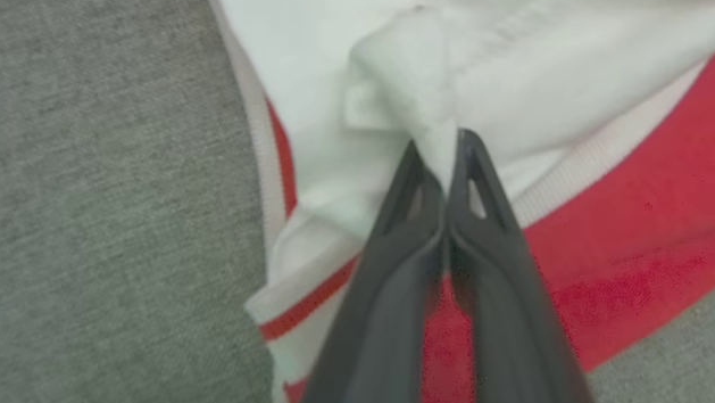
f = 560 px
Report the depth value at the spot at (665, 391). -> 0.132 metres
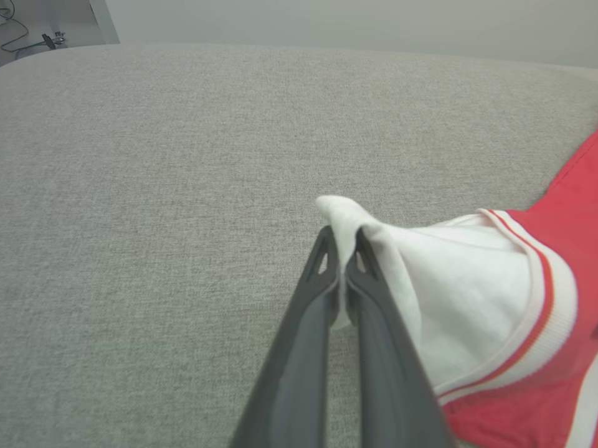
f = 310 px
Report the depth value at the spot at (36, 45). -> 1.261 metres
